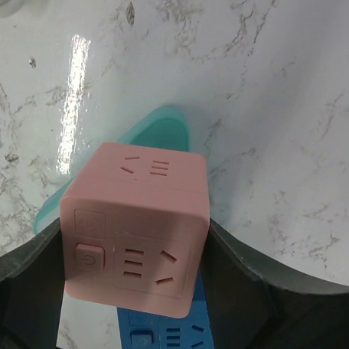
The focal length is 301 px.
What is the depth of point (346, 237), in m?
0.220
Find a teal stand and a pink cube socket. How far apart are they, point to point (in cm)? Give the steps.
Teal stand: pixel (162, 134), depth: about 20.4 cm
Pink cube socket: pixel (147, 191), depth: about 12.3 cm
Offset across the image: about 3.9 cm
Depth offset = 20.4 - 12.3 = 8.1 cm
Total distance = sqrt(offset across the image^2 + depth offset^2) = sqrt(3.9^2 + 8.1^2) = 9.0 cm
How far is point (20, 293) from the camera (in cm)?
8.4
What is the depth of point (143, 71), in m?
0.205
